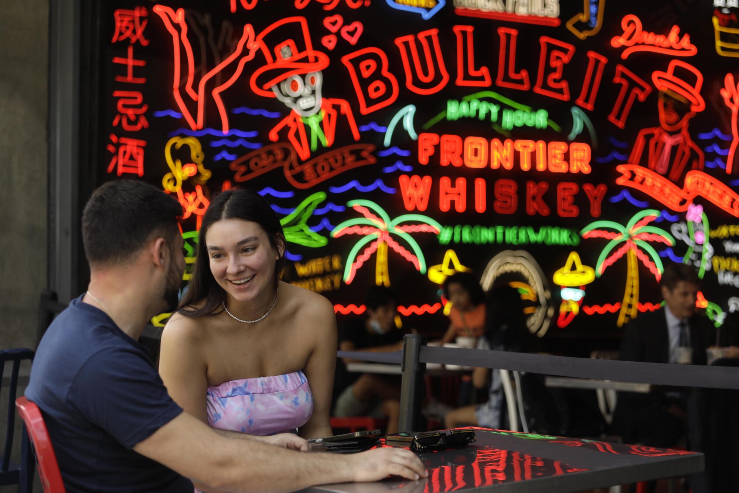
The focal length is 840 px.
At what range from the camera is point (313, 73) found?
5.68 m

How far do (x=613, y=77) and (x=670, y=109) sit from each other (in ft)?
1.90

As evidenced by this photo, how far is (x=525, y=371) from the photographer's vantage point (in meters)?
2.64

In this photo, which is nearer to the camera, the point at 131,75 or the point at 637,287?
the point at 131,75

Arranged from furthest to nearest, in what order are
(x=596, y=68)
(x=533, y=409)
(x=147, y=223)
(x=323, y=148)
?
(x=596, y=68) → (x=323, y=148) → (x=533, y=409) → (x=147, y=223)

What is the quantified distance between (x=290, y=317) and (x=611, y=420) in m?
3.22

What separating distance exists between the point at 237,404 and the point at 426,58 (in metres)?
4.47

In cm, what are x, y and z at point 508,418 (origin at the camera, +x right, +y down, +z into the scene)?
(76, 94, 459)

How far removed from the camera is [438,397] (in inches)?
238

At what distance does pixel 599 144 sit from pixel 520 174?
788 millimetres

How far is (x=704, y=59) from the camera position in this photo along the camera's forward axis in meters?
7.20

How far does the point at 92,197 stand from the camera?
1.69 meters

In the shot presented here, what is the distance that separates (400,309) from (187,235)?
1879mm

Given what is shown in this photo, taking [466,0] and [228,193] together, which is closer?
[228,193]

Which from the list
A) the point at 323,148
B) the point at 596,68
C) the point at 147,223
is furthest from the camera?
the point at 596,68

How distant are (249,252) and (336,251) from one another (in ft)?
11.6

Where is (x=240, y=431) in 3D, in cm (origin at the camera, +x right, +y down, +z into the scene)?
(-35, 50, 229)

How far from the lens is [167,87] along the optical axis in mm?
5047

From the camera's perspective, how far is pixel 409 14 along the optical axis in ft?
20.6

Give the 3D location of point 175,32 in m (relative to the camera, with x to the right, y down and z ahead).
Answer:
(-1.17, -1.29, 5.08)

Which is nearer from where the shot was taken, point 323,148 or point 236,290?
point 236,290

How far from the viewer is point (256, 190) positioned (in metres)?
5.48

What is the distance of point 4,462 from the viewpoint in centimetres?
315
